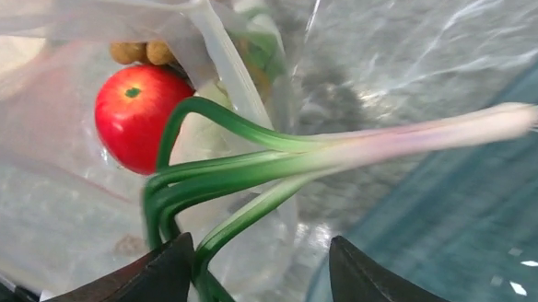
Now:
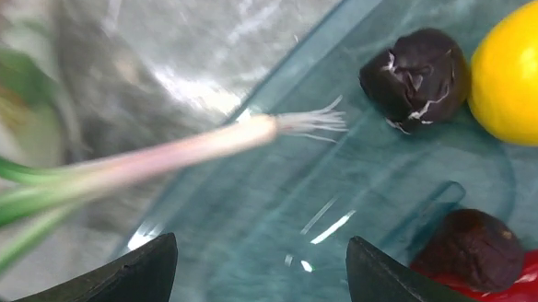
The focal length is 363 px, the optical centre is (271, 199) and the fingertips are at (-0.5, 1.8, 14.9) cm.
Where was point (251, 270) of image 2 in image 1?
[447, 282]
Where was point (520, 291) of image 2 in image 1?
out of view
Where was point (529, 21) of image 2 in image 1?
out of view
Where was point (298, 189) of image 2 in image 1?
[519, 196]
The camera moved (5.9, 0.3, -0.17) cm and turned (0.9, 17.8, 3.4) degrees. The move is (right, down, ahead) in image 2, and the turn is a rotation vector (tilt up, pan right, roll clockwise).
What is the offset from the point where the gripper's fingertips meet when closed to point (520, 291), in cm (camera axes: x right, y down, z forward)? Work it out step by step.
Same point in image 1: out of view, so can't triangulate
Estimated depth ≈ 22.4 cm
Right of the camera ≈ 15.6 cm
Down from the camera ≈ 5.7 cm
Offset = (right, down, depth) − fingertips = (15.6, 5.7, 22.4) − (-0.5, 1.8, 14.9) = (16.1, 3.9, 7.5) cm
If I closed now, would that point be between the fingertips? no
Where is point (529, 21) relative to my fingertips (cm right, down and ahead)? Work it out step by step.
Same point in image 1: out of view, so can't triangulate
Estimated depth ≈ 18.4 cm
Right of the camera ≈ 13.3 cm
Down from the camera ≈ -9.2 cm
Offset = (right, down, depth) − fingertips = (13.3, -9.2, 18.4) − (-0.5, 1.8, 14.9) = (13.8, -11.0, 3.5) cm
If I closed now, would that point be between the fingertips? no
